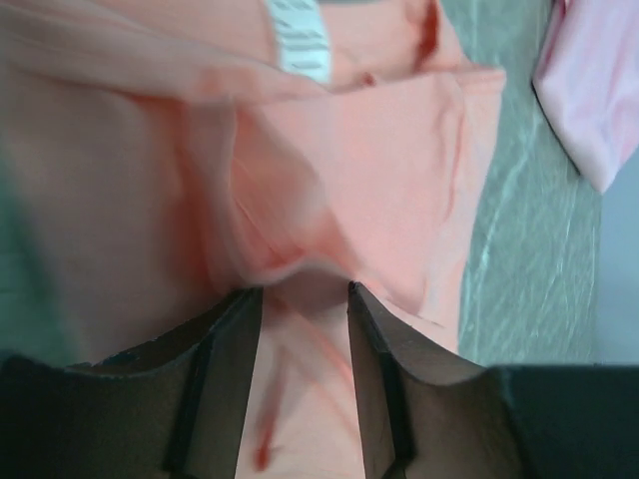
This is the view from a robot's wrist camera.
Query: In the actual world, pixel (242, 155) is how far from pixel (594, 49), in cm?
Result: 38.2
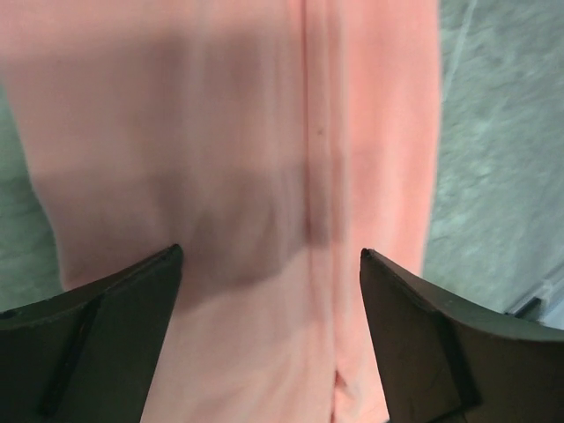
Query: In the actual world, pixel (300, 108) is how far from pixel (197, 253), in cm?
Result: 8.3
